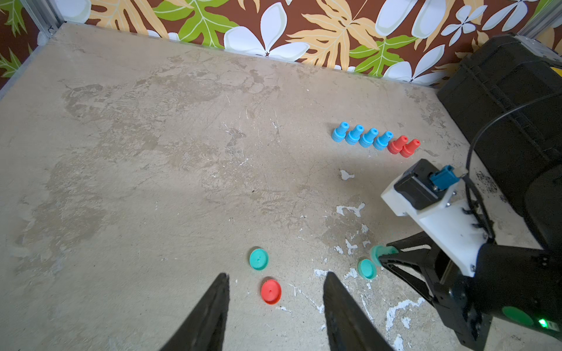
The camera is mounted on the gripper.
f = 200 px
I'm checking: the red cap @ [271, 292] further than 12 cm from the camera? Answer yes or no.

Yes

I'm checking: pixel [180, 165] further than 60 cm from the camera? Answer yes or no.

No

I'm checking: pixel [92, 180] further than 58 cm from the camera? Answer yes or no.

No

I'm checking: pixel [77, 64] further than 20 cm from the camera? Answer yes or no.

Yes

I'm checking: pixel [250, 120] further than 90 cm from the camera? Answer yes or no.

No

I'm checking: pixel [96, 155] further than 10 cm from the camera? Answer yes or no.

Yes

